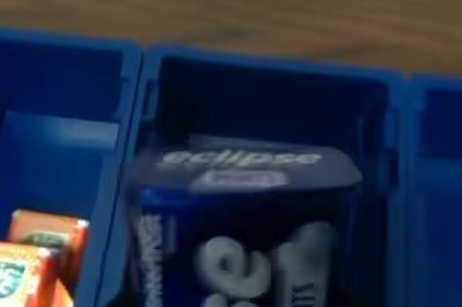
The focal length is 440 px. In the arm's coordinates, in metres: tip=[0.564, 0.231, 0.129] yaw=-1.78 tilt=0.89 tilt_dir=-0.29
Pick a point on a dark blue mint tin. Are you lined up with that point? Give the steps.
Dark blue mint tin: pixel (248, 261)
Where the gripper would land, going straight down: (251, 281)
Error right in the picture ≈ -0.001 m
Error up in the picture ≈ 0.003 m
Picture right, in the arm's axes = (cos(yaw), sin(yaw)) = (cos(-1.78), sin(-1.78)) = (-0.208, -0.978)
Picture up, in the arm's axes = (-sin(yaw), cos(yaw)) = (0.978, -0.208)
Move = error right × picture right + error up × picture up = -0.001 × (-0.208, -0.978) + 0.003 × (0.978, -0.208) = (0.003, 0.000) m
Goal = tip + move = (0.564, 0.231) + (0.003, 0.000) = (0.567, 0.231) m
Distance to move = √(0.003² + 0.000²) = 0.003 m
Lined up (within 0.02 m)? 0.003 < 0.02, so yes
